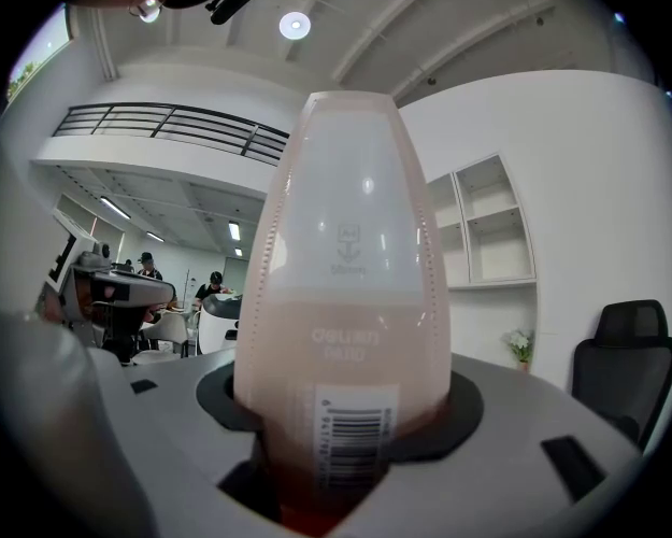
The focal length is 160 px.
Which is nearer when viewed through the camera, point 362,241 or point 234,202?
point 362,241

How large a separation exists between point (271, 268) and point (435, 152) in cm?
152.4

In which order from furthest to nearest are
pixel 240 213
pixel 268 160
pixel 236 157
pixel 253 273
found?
1. pixel 240 213
2. pixel 268 160
3. pixel 236 157
4. pixel 253 273

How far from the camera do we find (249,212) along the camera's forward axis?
8.736ft

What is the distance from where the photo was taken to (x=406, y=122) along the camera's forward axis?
1.27 metres

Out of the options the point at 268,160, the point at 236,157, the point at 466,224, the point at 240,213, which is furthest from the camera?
the point at 240,213

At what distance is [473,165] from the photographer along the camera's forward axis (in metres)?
0.57

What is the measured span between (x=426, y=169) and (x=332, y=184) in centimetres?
142.6

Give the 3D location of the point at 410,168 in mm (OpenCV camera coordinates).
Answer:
(45, -61, 85)

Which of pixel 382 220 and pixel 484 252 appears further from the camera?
pixel 484 252

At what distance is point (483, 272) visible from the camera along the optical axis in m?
0.68

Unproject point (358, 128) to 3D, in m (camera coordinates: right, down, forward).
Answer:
(0.016, -0.100, 0.094)

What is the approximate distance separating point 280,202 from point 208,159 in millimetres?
2449

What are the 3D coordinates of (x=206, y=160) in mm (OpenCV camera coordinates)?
(-1584, -1315, 1460)

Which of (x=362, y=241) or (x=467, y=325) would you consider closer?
(x=362, y=241)

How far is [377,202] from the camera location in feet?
0.25

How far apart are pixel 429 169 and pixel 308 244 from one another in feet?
4.72

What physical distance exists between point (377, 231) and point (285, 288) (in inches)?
1.89

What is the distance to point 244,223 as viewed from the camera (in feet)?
9.98

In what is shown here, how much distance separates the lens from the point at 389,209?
0.249 ft

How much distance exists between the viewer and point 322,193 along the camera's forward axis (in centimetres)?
7.8

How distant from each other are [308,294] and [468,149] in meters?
1.41

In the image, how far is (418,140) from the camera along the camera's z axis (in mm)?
1133
